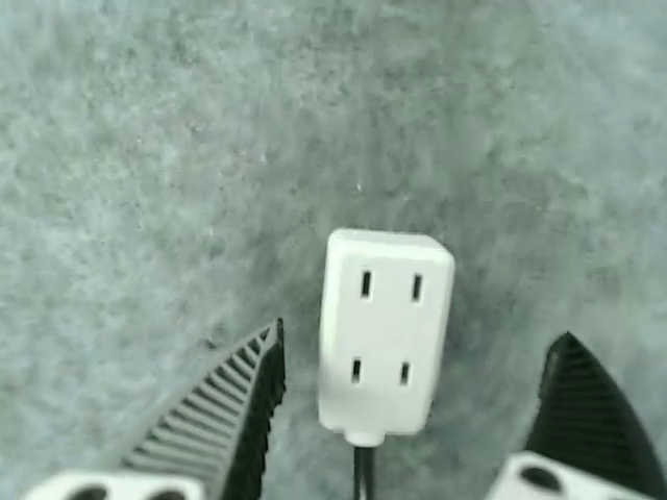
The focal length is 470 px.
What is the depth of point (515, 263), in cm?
12.3
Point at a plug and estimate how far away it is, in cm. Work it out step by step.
Pixel: (388, 280)
Edge pixels: (320, 334), (443, 345)
Size in the image = √((443 − 320)² + (345 − 334)²) = 123 px
True size ≈ 2.7 cm
Distance from the camera = focal length × true size ÷ size in the image = 470 × 2.7 ÷ 123 = 10.3 cm
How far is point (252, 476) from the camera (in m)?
0.087
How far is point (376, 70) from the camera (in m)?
0.116
